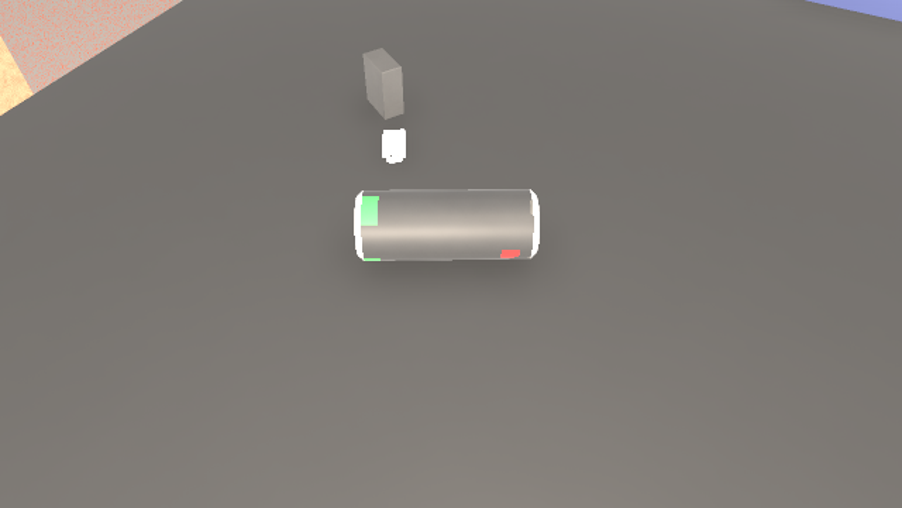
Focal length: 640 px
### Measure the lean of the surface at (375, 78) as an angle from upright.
1 degree

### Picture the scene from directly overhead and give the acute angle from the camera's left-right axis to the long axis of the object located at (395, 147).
87 degrees

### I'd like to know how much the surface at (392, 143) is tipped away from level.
1 degree

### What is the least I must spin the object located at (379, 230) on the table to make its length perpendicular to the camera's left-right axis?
87 degrees

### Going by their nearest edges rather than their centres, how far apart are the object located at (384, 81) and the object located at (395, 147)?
0.025 m

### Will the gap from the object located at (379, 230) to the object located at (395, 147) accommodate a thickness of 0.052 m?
yes

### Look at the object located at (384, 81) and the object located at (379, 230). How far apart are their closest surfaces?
0.137 m

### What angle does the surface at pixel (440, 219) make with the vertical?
55 degrees

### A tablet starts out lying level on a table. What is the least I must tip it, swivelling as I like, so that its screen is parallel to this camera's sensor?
41 degrees

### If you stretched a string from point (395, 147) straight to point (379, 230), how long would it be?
0.139 m

